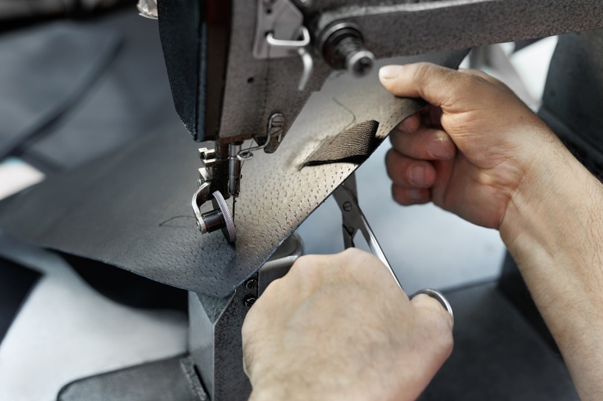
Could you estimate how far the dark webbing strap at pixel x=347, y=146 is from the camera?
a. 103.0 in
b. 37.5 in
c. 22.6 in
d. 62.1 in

c

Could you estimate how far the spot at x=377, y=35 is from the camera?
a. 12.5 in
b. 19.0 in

b

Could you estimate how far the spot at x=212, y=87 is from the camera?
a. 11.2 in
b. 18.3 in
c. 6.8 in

b

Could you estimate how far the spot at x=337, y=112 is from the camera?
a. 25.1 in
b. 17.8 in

a

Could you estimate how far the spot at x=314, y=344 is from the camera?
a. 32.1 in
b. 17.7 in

b

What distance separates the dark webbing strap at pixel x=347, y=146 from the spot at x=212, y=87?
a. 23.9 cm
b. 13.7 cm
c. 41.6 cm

b

